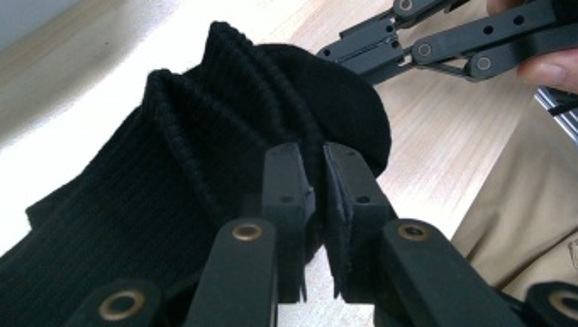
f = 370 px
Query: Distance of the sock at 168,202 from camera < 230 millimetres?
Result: Yes
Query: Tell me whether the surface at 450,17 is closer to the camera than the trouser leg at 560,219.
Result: Yes
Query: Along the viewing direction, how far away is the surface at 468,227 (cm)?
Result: 30.2 centimetres.
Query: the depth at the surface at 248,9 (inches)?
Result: 6.8 inches, roughly.
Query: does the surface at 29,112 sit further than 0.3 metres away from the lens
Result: No
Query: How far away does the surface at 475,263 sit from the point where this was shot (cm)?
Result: I'd say 30.1 centimetres.
